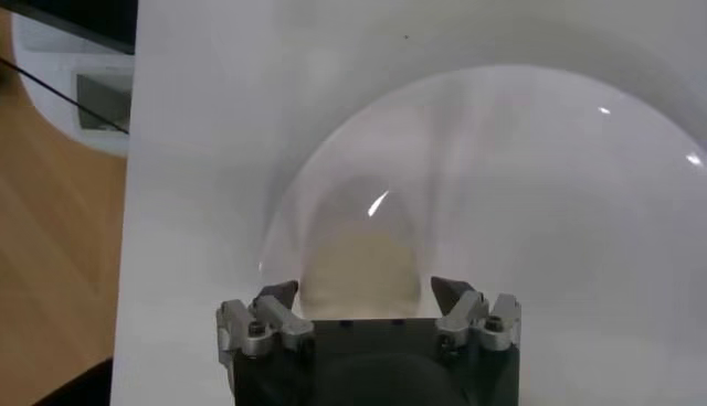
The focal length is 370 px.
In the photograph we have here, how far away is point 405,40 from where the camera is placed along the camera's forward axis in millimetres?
255

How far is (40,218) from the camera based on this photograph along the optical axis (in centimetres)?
110.8

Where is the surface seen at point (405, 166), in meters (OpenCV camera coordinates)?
(0.033, -0.029, 0.244)

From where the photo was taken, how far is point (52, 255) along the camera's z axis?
3.637 ft

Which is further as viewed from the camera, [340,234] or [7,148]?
[7,148]

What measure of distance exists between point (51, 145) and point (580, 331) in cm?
140.1

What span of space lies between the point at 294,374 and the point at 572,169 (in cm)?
21.5

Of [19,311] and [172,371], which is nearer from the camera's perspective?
[172,371]

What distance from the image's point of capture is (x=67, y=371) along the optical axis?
1.117 meters

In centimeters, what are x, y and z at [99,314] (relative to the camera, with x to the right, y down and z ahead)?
(-78.1, 32.2, 109.8)

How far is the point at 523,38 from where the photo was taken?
0.249 meters

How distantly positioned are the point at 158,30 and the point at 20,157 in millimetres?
1218

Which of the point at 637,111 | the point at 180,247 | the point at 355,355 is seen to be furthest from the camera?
the point at 180,247

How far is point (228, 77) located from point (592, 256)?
0.284 m

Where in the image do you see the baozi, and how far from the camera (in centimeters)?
(359, 259), 24.8 centimeters

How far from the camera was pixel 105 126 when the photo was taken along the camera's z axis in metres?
0.850

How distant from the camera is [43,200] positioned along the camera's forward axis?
1.104m

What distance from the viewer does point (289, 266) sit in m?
0.252
